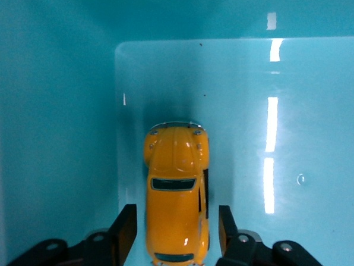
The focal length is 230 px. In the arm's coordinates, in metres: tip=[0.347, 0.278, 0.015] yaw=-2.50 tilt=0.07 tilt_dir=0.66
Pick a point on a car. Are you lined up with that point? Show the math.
Car: pixel (176, 187)
Spot straight below the gripper: (177, 216)
Error right in the image ≈ 0.004 m
Error up in the image ≈ 0.028 m
Image right, in the arm's axes = (cos(yaw), sin(yaw)) = (cos(-2.50), sin(-2.50)) = (-0.801, -0.598)
Image up, in the arm's axes = (-sin(yaw), cos(yaw)) = (0.598, -0.801)
Move = error right × image right + error up × image up = 0.004 × (-0.801, -0.598) + 0.028 × (0.598, -0.801) = (0.014, -0.025) m
Goal = tip + move = (0.347, 0.278) + (0.014, -0.025) = (0.361, 0.253) m
Distance to move = √(0.014² + (-0.025)²) = 0.029 m
Lined up (within 0.02 m)? 0.029 ≥ 0.02, so no
